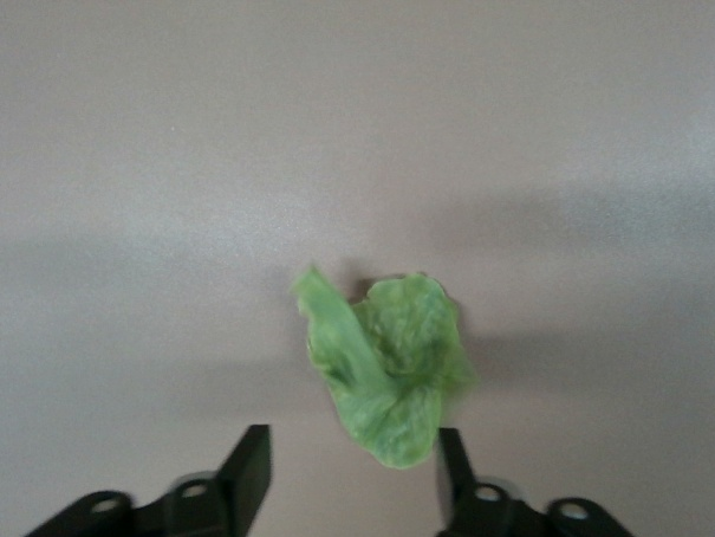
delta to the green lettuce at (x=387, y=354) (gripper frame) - 13 mm right, then 14 mm up, then 110 mm forward
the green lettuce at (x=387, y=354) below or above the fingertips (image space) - above
